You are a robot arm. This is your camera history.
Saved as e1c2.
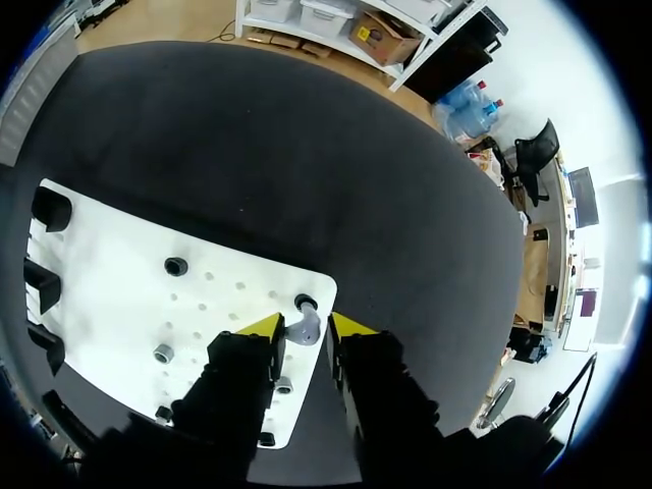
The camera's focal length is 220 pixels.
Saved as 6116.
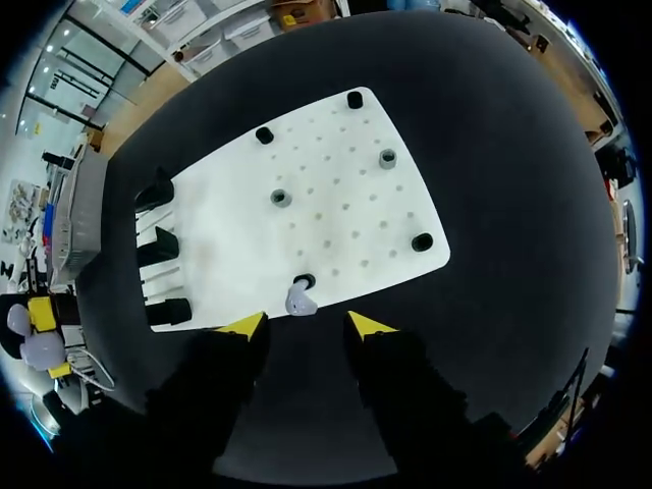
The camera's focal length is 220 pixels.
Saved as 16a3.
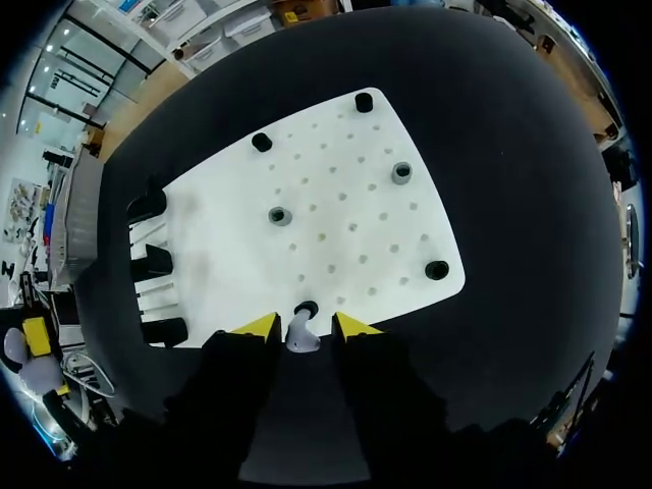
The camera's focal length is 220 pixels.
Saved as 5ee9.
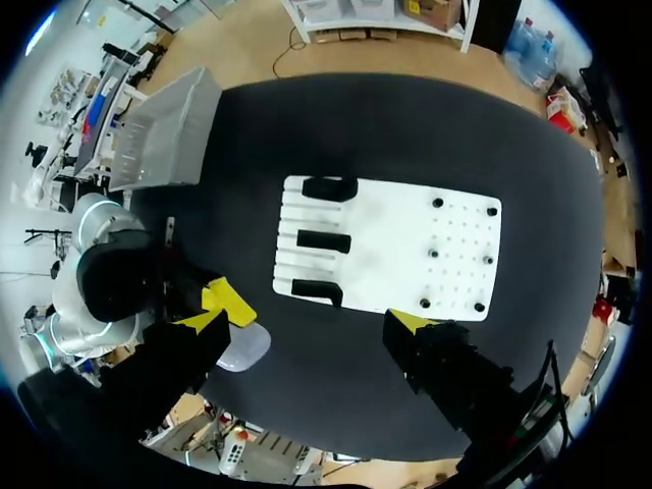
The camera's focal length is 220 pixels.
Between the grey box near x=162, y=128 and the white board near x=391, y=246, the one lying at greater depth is the grey box.
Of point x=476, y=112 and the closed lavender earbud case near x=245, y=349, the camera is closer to the closed lavender earbud case near x=245, y=349.
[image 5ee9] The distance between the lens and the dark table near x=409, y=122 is 24.0 cm.
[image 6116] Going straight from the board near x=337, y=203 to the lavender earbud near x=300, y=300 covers 7.0 cm.
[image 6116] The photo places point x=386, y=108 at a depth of 15.0 cm.
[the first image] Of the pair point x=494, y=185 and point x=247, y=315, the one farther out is point x=494, y=185.
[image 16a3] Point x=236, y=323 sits 14.2 cm from the camera.
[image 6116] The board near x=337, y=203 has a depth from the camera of 14.6 cm.
